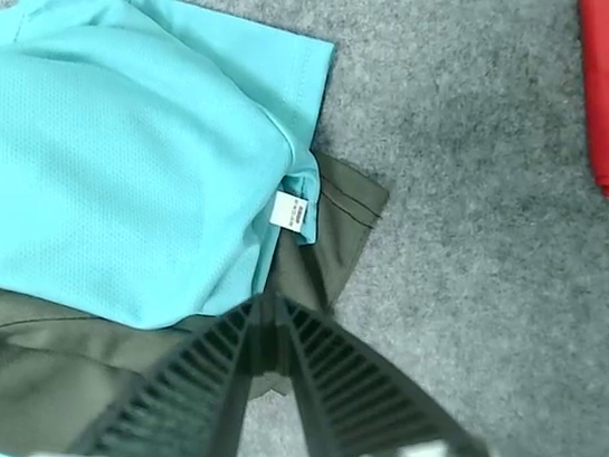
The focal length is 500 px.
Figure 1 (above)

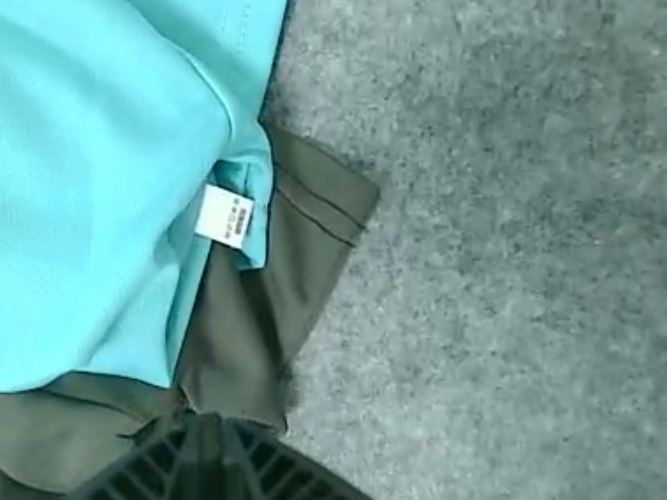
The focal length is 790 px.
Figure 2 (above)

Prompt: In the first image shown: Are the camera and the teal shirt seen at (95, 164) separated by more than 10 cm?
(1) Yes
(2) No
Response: (1)

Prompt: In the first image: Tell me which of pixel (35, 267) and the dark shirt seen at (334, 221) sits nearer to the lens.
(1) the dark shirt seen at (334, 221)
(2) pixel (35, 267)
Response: (2)

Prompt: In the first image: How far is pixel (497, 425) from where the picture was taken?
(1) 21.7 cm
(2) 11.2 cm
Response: (1)

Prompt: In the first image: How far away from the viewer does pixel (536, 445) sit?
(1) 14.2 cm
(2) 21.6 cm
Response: (2)

